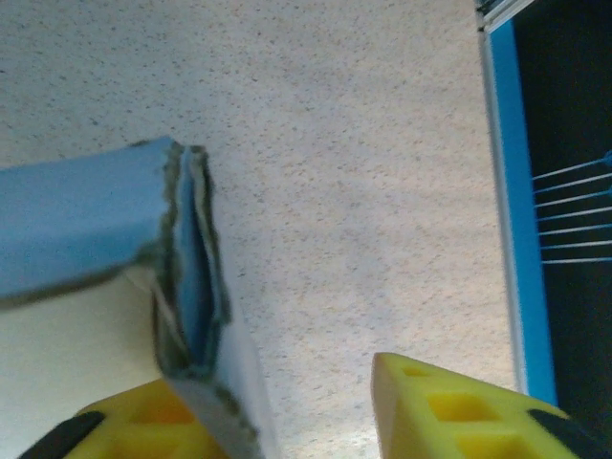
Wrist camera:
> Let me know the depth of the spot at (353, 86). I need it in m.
0.396 m
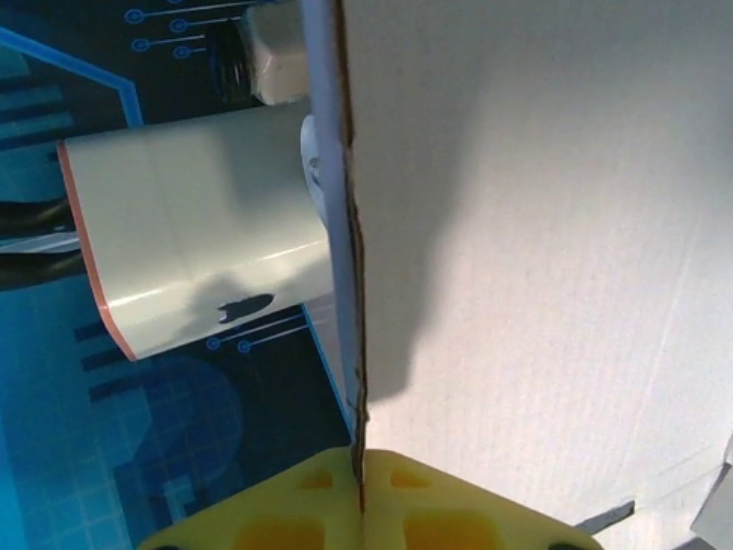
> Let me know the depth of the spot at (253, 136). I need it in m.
0.386 m
